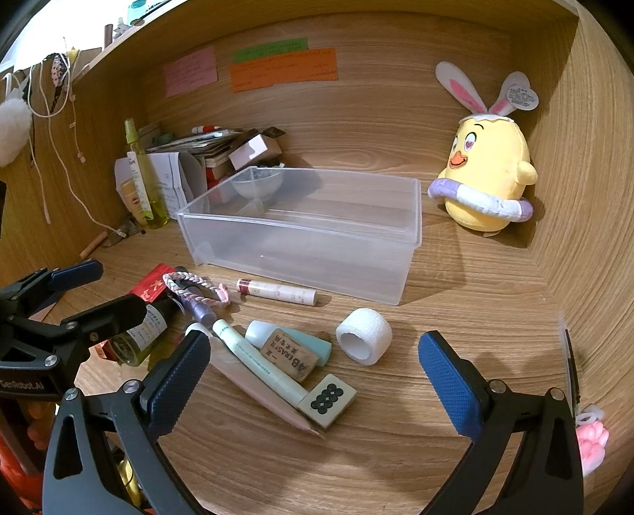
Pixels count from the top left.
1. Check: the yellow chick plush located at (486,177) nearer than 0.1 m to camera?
no
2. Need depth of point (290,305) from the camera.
0.24 m
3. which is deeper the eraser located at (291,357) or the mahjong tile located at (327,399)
the eraser
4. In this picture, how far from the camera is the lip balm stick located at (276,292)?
0.23 m
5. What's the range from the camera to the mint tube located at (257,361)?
0.17 m
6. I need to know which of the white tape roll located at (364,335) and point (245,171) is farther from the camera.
point (245,171)
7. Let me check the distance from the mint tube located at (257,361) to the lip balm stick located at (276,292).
0.08 m
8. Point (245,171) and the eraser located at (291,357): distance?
0.29 m
